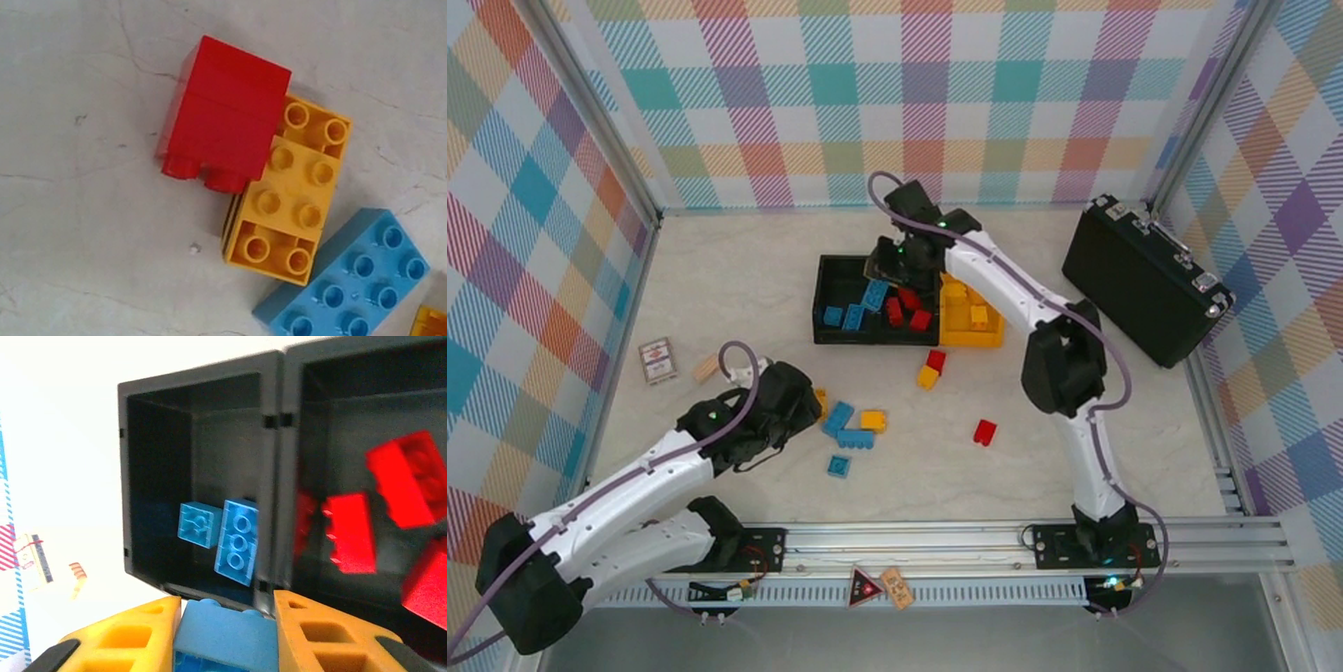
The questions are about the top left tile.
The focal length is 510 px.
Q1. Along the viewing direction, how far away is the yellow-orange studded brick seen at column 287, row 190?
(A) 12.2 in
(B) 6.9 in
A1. (B)

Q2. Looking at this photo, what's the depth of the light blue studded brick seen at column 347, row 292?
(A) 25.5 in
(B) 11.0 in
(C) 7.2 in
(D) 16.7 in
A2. (C)

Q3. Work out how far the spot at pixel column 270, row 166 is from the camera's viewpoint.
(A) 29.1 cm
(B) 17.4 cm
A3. (B)

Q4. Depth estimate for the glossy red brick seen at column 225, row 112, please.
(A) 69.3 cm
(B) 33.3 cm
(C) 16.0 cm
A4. (C)

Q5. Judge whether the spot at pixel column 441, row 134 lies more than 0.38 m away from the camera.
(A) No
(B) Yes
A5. (A)

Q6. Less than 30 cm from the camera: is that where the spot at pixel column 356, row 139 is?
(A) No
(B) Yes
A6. (B)

